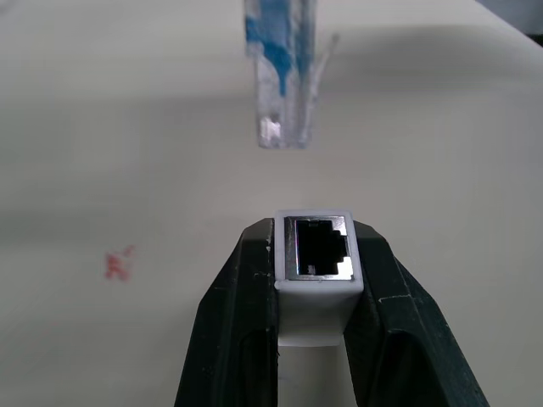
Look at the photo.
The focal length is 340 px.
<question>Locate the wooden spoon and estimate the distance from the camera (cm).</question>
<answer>No wooden spoon visible.</answer>
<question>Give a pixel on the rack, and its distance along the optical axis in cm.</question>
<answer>Not found.</answer>
<question>white coupler visible? Return a boolean.</question>
<answer>True</answer>
